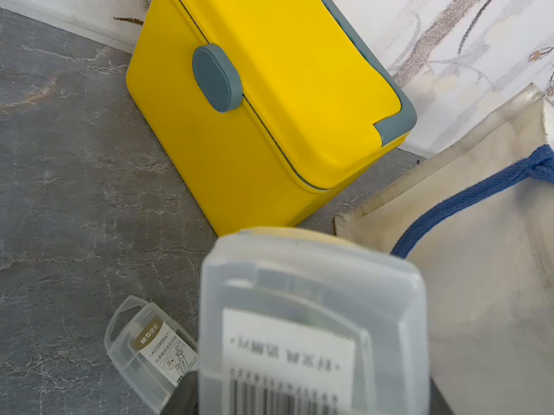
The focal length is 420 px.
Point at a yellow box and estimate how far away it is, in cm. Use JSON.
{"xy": [273, 105], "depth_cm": 27.5}
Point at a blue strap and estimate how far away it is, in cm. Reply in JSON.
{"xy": [541, 167], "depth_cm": 25.6}
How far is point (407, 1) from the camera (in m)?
0.49
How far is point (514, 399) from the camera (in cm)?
23.8
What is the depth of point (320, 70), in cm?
31.1
